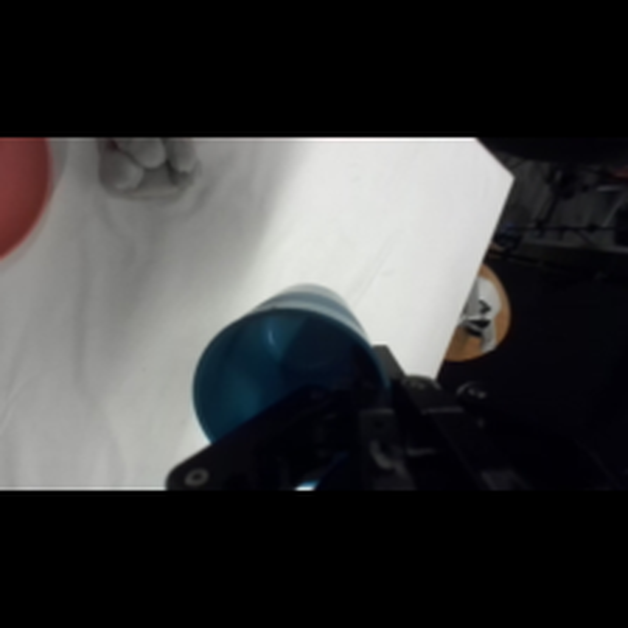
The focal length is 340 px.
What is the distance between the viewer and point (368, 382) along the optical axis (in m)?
0.12

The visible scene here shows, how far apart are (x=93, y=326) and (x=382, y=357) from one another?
0.29m

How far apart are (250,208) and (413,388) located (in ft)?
0.99

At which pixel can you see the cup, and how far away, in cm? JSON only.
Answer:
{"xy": [281, 368], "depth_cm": 19.2}

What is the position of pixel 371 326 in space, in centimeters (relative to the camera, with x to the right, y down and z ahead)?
(8.4, 1.2, 50.5)

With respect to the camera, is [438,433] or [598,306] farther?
[598,306]

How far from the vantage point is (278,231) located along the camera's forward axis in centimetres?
38.6

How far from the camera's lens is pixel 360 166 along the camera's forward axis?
16.75 inches

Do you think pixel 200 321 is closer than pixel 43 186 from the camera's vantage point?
No

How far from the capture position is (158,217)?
316 millimetres

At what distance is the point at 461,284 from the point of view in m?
0.61

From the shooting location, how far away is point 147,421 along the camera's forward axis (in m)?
0.36

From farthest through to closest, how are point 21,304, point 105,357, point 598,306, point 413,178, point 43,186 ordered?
1. point 598,306
2. point 413,178
3. point 105,357
4. point 21,304
5. point 43,186

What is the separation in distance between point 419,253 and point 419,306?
0.09 m

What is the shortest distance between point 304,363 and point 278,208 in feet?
0.78

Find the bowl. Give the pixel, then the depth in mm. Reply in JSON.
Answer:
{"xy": [21, 197], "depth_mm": 243}

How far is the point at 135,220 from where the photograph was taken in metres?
0.31

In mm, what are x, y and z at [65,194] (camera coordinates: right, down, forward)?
(-203, -101, 276)

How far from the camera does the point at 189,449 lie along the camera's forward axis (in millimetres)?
395
